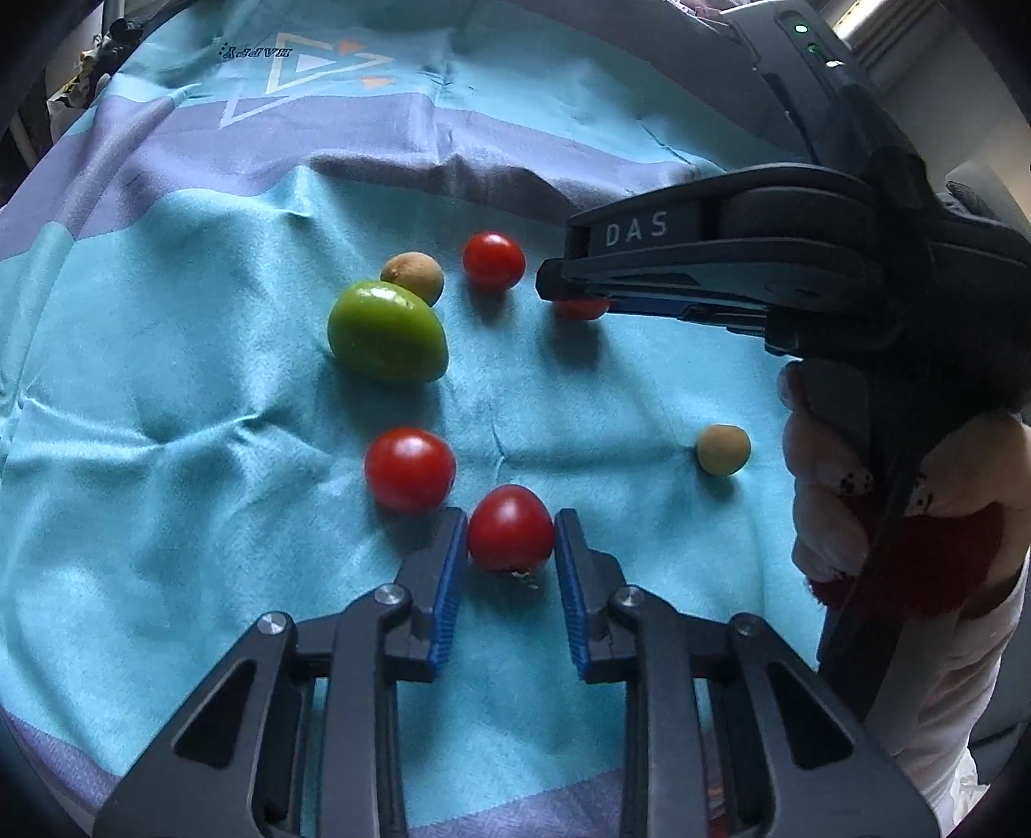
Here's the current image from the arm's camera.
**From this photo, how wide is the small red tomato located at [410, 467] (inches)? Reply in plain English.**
The small red tomato located at [410, 467] is approximately 1.1 inches in width.

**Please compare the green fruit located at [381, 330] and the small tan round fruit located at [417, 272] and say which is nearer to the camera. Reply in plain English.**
Looking at the green fruit located at [381, 330] and the small tan round fruit located at [417, 272], the camera sits closer to the green fruit.

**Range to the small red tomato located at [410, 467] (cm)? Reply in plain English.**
The camera sees the small red tomato located at [410, 467] at a depth of 11.0 centimeters.

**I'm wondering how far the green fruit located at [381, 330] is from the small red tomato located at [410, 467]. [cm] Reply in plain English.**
The direct distance between the small red tomato located at [410, 467] and the green fruit located at [381, 330] works out to 4.5 centimeters.

